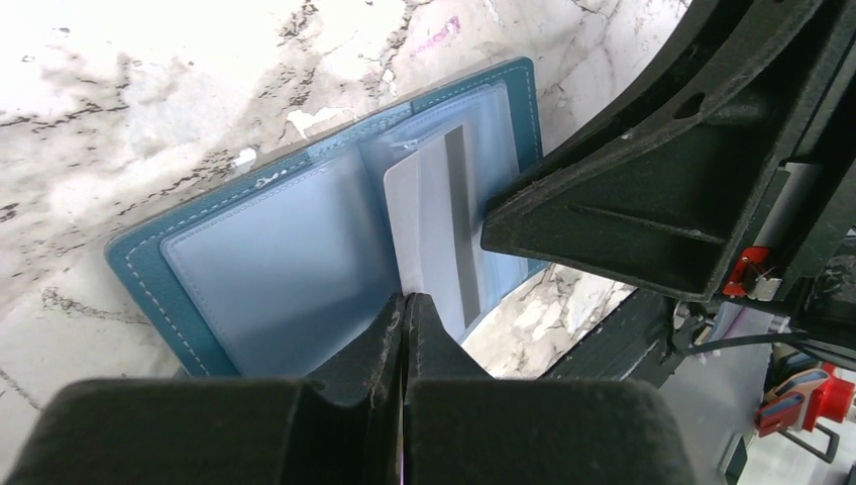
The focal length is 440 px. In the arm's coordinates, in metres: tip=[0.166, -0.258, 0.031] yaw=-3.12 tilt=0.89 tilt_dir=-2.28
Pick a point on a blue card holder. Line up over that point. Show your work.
Blue card holder: at (262, 272)
Spot straight below the gripper: (376, 286)
Offset right in the picture ≈ -0.046 m
Offset up in the picture ≈ 0.019 m
Picture right, in the arm's axes = (cos(yaw), sin(yaw)) = (cos(-3.12), sin(-3.12)) = (-1.000, -0.022)
Picture up, in the arm's axes = (-sin(yaw), cos(yaw)) = (0.022, -1.000)
Move = offset right × picture right + offset up × picture up = -0.046 × (-1.000, -0.022) + 0.019 × (0.022, -1.000) = (0.046, -0.018) m
New position = tip + move = (0.166, -0.258) + (0.046, -0.018) = (0.212, -0.276) m
Length of the move = √(0.046² + (-0.018)²) = 0.049 m
Lined up before moving (within 0.02 m)? 0.049 ≥ 0.02, so no
